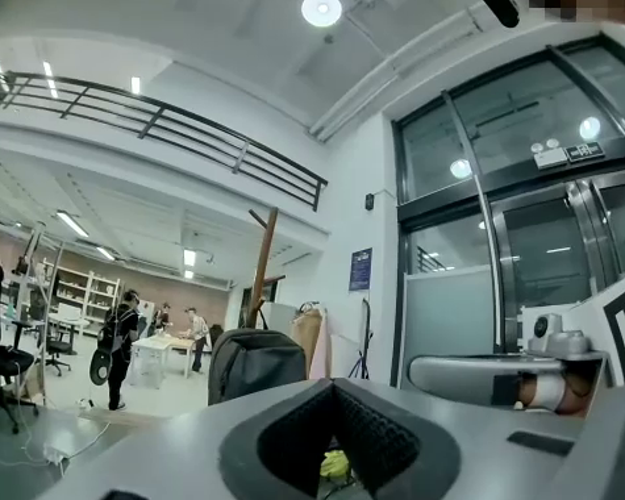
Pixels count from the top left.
Guess how far the surface at (163, 336) is from the lens. Reply in plain English.
Maybe 12.2 ft.
quick q: the surface at (251, 196) farther from cam than the surface at (233, 113)?
nope
In this picture, how far from the camera is the surface at (369, 167)? Reply in plain English.
8.4 ft or so.
Which object lies further away from the lens, the surface at (404, 145) or the surface at (249, 282)? Reply in plain English.
the surface at (249, 282)
depth of the surface at (266, 129)
Reply in plain English.
Its depth is about 10.1 ft.
